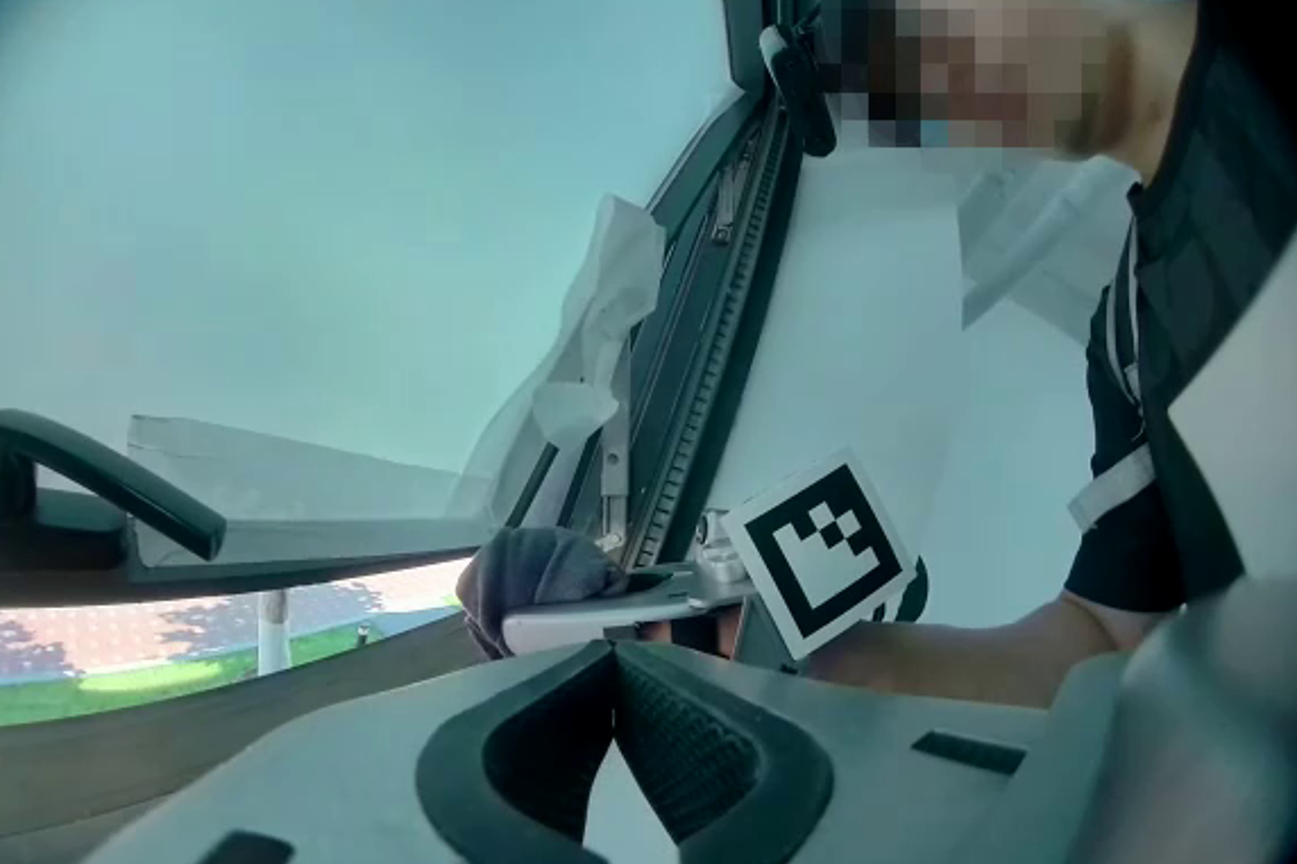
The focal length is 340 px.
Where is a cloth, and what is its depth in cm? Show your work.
Position in the image: (538, 574)
Endpoints: (463, 615), (594, 541)
Size in the image = sqrt((594 - 463)^2 + (615 - 541)^2) = 150 px
Real size: about 8.4 cm
Depth = focal length * real size / size in the image = 340 * 8.4 / 150 = 19.0 cm
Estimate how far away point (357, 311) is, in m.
0.170
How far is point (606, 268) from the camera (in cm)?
31.6
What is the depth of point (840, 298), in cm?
34.6
